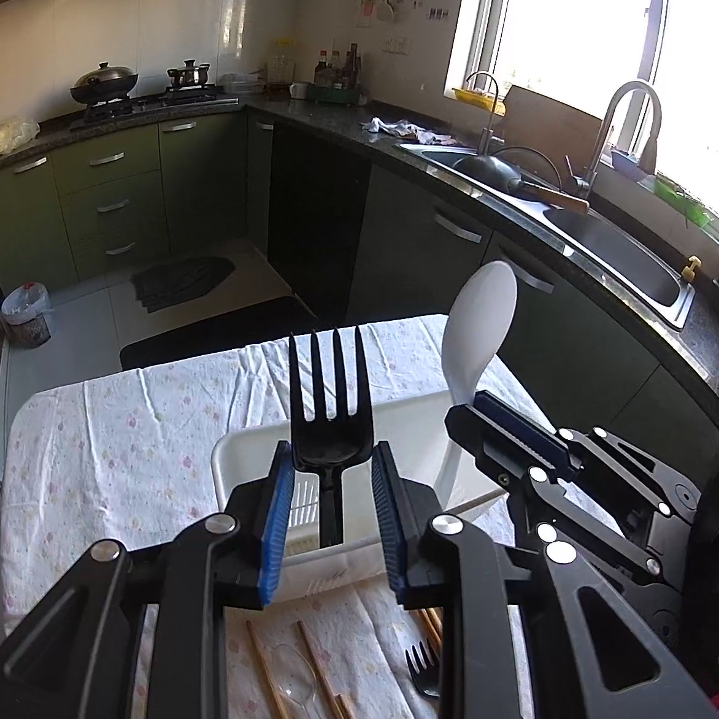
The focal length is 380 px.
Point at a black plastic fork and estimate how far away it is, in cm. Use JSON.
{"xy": [326, 445], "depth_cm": 12.2}
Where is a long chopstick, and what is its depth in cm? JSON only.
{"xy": [258, 653], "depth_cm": 20.7}
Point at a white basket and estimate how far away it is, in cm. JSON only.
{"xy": [411, 426], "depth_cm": 19.6}
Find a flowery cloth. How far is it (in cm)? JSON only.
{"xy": [108, 456], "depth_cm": 30.1}
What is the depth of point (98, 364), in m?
1.264
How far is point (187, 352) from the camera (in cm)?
135.3
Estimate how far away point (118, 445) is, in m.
0.311
